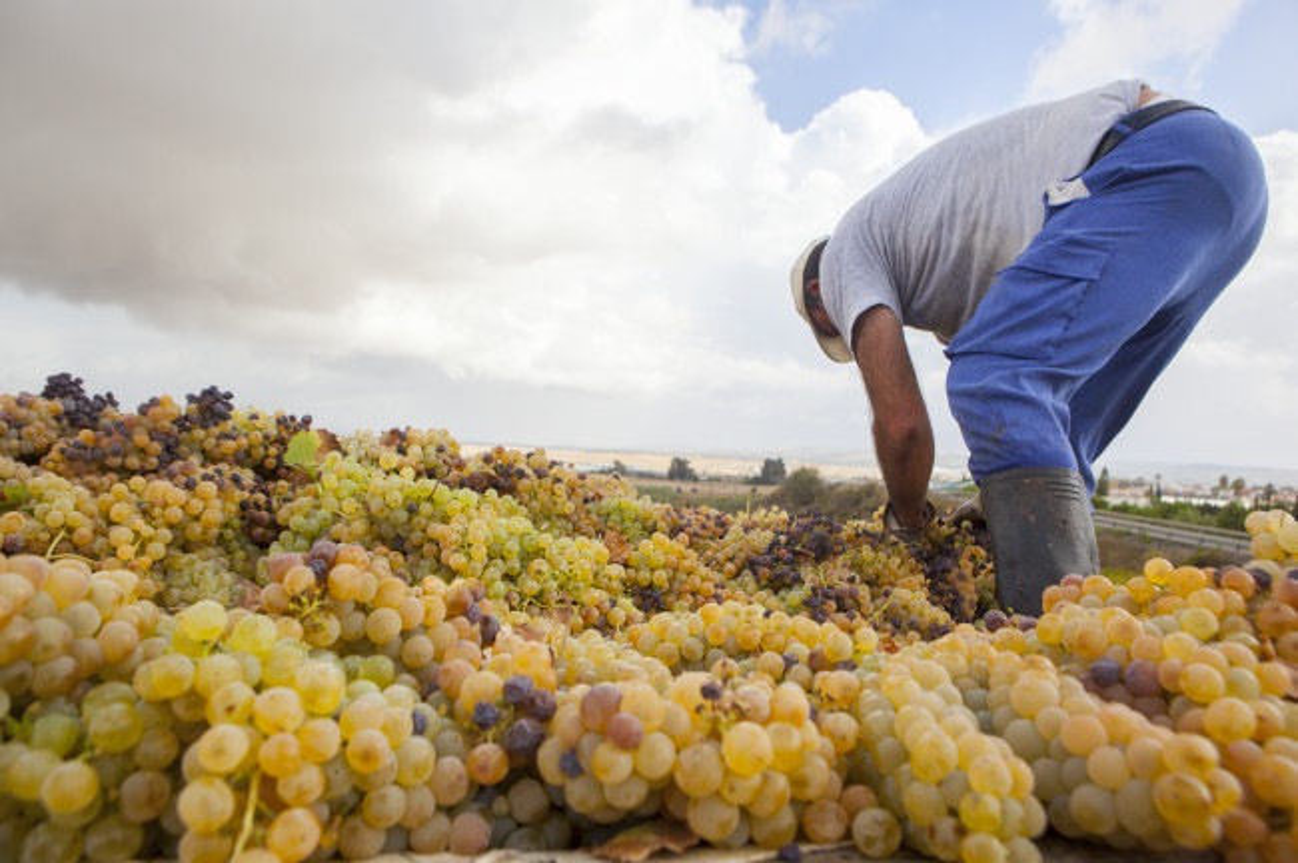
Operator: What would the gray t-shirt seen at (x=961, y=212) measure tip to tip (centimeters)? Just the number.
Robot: 65.5
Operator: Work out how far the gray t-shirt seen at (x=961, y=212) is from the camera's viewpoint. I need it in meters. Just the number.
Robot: 1.374
